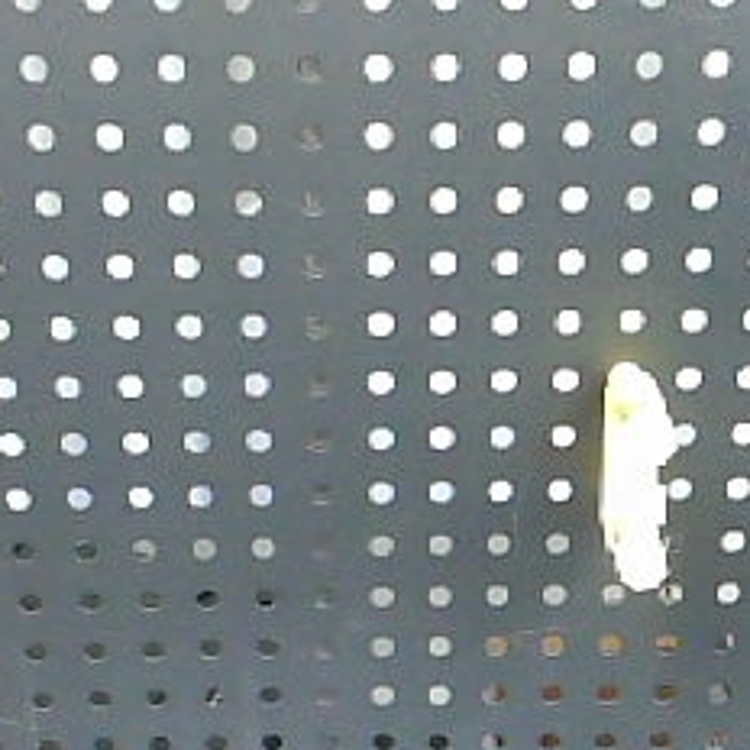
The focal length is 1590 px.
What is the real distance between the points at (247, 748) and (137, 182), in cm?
16.4
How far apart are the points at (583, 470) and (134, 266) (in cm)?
12.6
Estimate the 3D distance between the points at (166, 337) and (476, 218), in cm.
8.2
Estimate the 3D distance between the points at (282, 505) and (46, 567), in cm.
6.6
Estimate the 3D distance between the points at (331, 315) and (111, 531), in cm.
8.3
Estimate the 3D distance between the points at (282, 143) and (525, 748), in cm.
18.2
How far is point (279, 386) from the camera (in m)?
0.406
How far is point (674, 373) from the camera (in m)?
0.403
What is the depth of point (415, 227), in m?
0.387
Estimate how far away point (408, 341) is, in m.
0.401
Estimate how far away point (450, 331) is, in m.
0.400
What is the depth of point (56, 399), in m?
0.403
